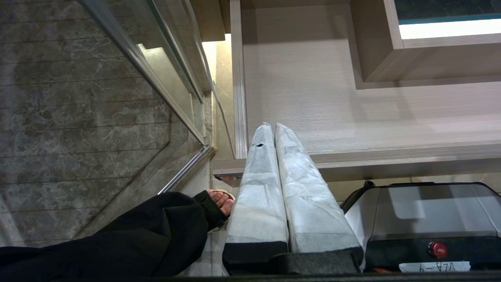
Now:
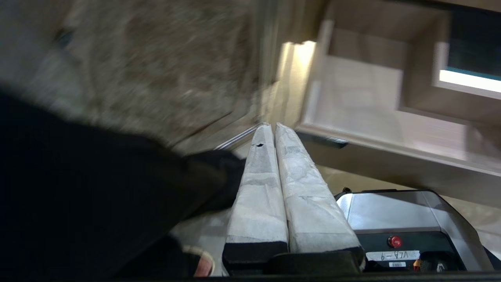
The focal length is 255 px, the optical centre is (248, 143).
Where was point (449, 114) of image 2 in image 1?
[419, 76]
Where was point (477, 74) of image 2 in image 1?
[434, 19]
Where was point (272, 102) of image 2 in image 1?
[212, 117]
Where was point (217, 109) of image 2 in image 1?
[151, 144]
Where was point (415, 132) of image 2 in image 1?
[386, 111]
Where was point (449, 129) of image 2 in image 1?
[424, 94]
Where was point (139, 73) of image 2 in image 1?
[43, 128]
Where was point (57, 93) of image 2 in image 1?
out of view
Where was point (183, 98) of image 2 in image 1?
[106, 143]
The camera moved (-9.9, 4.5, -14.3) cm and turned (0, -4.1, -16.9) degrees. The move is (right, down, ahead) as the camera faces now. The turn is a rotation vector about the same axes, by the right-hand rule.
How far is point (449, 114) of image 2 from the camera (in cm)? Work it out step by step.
In image 1: (419, 76)
Lens distortion: small
With the camera's turn undone = (419, 76) rotated by (0, 4.1, 16.9) degrees = (460, 131)
Parallax in y = 131 - 114 = 17 px
Pixels from centre = 131 - 143 = -12 px
Depth = (focal length * move down - pixels from centre * move ahead) / parallax = (255 * 4.5 - (-12) * (-14.3)) / 17 = (1147.5 - 171.6) / 17 = 975.9 / 17 = 57.4 cm
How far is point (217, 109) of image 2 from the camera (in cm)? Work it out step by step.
In image 1: (151, 144)
Lens distortion: small
With the camera's turn undone = (151, 144) rotated by (0, 4.1, 16.9) degrees = (175, 119)
Parallax in x = 175 - 217 = -42 px
Pixels from centre = 175 - 248 = -73 px
Depth = (focal length * move right - pixels from centre * move ahead) / parallax = (255 * (-9.9) - (-73) * (-14.3)) / (-42) = (-2524.5 - 1043.9) / (-42) = -3568.4 / (-42) = 85.0 cm
